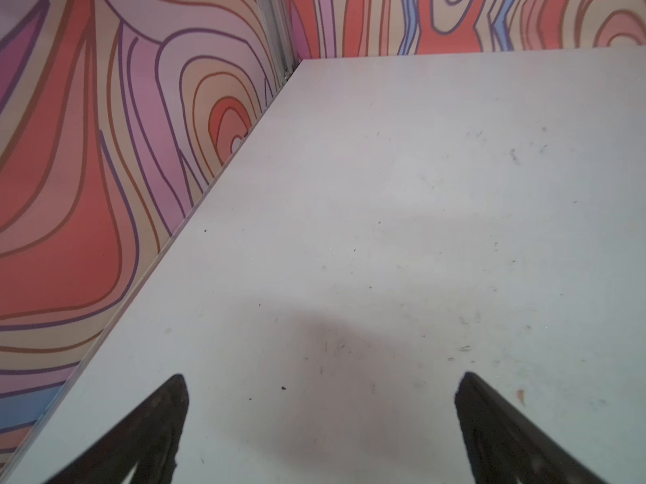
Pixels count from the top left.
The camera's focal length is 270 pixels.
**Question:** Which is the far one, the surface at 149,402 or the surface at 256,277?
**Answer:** The surface at 256,277

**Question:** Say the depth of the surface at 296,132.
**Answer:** 345 millimetres

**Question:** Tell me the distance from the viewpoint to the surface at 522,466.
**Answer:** 63 millimetres

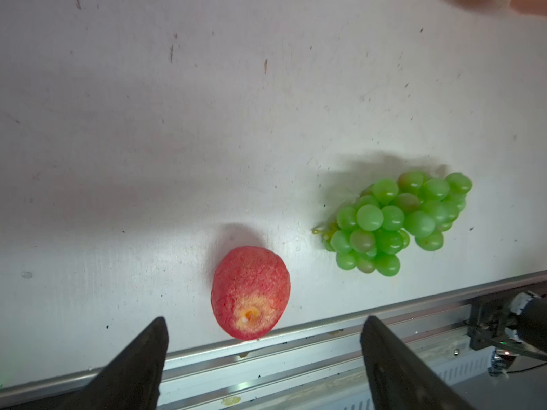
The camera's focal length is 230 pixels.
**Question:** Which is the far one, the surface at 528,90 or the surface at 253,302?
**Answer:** The surface at 528,90

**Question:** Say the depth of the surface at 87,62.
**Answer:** 135 millimetres

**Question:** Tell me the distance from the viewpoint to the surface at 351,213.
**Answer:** 184 millimetres

